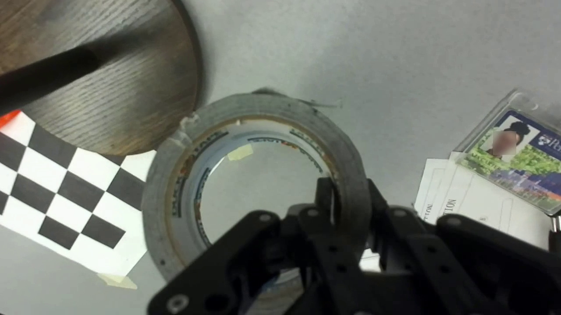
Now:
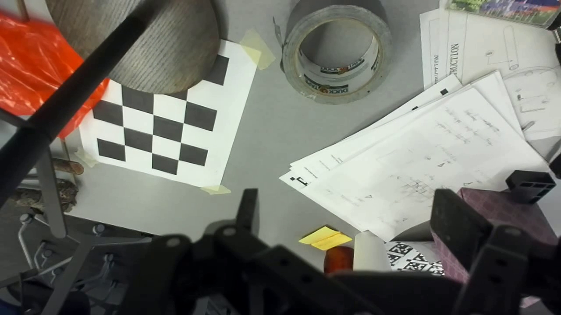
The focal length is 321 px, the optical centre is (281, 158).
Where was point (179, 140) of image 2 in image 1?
[90, 209]
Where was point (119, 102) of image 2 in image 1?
[24, 142]
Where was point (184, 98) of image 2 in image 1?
[118, 163]
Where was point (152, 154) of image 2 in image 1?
[46, 216]
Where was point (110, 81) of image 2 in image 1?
[21, 114]
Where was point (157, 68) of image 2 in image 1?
[94, 119]
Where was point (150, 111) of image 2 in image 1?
[65, 165]
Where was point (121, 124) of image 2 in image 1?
[15, 168]
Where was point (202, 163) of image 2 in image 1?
[112, 245]
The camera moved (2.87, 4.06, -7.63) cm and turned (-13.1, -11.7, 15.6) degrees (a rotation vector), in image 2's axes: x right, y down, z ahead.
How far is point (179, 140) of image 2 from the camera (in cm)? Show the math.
Same point in image 1: (90, 209)
Lens distortion: small
With the camera's turn undone = (90, 209) rotated by (13.1, 11.7, -15.6) degrees = (181, 170)
Disparity in y = 170 - 140 = 30 px
Pixels from centre = 170 - 158 = 12 px
Depth = (focal length * move down - pixels from centre * move ahead) / disparity = (321 * 4.06 - 12 * (-7.63)) / 30 = (1303.26 - (-91.56)) / 30 = 1394.82 / 30 = 46.5 cm
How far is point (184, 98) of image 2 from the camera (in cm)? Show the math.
Same point in image 1: (118, 163)
Lens distortion: small
With the camera's turn undone = (118, 163) rotated by (13.1, 11.7, -15.6) degrees = (189, 124)
Disparity in y = 124 - 98 = 26 px
Pixels from centre = 124 - 158 = -34 px
Depth = (focal length * move down - pixels from centre * move ahead) / disparity = (321 * 4.06 - (-34) * (-7.63)) / 26 = (1303.26 - 259.42) / 26 = 1043.84 / 26 = 40.1 cm
